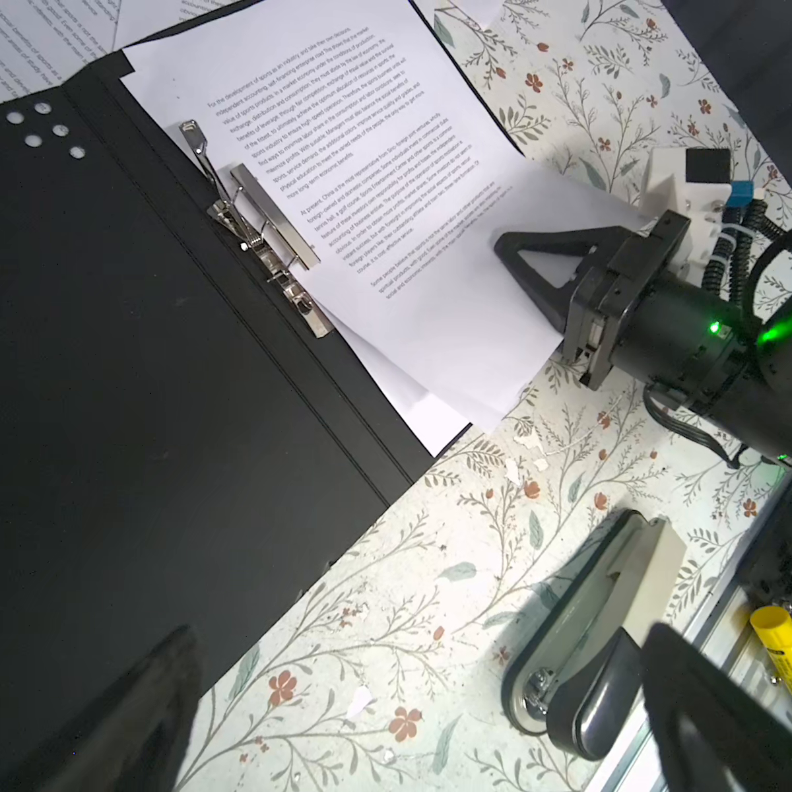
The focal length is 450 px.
Wedging a spacer between the metal clip at (259, 226) and the open folder at (61, 344), should it be placed just left or right of the open folder at (61, 344) in the image?
Right

If a tool sweeps the metal clip at (259, 226) leftward in the camera image, does the metal clip at (259, 226) get closer to the open folder at (61, 344)?
Yes

